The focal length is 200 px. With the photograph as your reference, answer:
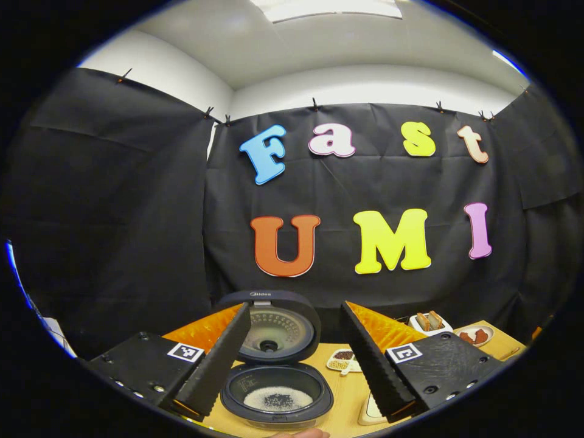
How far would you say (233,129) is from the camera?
102.1 cm

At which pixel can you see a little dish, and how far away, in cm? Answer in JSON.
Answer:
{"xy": [344, 359], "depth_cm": 50.2}

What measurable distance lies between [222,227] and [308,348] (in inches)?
28.39

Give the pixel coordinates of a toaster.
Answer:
(429, 322)

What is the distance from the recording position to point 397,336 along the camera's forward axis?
82mm

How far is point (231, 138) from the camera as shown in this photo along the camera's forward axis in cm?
100.8

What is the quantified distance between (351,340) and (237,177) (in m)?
0.960

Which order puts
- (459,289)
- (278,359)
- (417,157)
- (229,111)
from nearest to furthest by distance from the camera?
(278,359) → (459,289) → (417,157) → (229,111)

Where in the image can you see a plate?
[472,333]

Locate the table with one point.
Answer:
(347, 406)

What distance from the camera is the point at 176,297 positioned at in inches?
26.71

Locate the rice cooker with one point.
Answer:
(277, 393)

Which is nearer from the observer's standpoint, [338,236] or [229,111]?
[338,236]

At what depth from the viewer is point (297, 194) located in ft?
2.842

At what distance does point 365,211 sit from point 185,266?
844 millimetres

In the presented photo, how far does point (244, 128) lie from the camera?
3.304 feet

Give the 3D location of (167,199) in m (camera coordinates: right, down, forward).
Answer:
(-0.554, -0.097, 0.728)

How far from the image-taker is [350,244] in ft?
2.527

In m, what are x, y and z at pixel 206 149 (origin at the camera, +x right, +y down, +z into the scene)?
(-0.474, -0.429, 0.929)

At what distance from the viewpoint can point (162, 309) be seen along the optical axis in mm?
602

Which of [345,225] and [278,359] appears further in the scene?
[345,225]

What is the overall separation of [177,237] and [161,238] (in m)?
0.080
